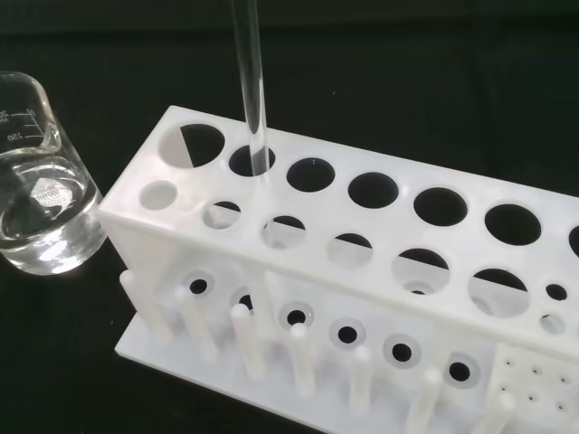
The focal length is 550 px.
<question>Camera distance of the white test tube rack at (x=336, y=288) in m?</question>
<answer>0.215 m</answer>
